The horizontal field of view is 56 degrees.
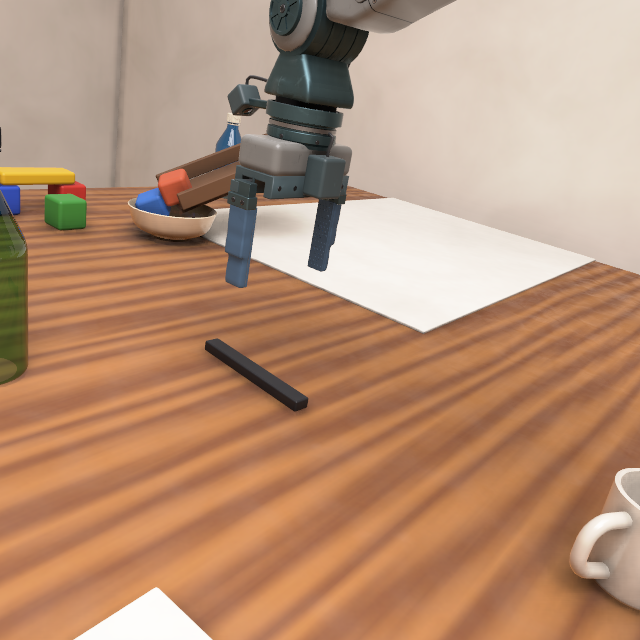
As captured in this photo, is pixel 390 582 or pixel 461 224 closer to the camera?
pixel 390 582

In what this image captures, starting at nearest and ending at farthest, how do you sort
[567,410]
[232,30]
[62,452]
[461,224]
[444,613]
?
[444,613] < [62,452] < [567,410] < [461,224] < [232,30]

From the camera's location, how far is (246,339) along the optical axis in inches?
28.22

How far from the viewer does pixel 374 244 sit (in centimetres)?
124.8

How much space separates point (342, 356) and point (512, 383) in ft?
0.696

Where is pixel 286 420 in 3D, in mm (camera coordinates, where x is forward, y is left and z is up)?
(566, 32, -95)

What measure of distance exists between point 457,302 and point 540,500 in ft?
1.638

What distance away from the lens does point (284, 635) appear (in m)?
0.349

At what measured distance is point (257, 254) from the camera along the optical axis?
3.387 feet

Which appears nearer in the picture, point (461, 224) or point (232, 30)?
point (461, 224)

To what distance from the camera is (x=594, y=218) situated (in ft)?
5.454

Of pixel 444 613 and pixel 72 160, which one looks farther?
pixel 72 160

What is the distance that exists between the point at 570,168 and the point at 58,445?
5.232ft

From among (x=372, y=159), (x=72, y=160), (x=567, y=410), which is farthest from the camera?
(x=72, y=160)

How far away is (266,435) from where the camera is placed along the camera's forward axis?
0.537 meters

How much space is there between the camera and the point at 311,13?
1.561 feet

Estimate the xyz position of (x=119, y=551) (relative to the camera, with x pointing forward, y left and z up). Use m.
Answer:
(0.385, 0.129, -0.149)

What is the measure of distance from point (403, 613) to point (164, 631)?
15.2cm

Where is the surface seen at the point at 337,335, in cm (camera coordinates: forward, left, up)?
(77.7, -2.3, -2.0)

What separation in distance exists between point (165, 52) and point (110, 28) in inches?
13.07

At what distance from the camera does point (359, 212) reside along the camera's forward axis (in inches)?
60.48

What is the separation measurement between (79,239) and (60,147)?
80.81 inches

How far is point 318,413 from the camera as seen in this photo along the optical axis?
23.15 inches
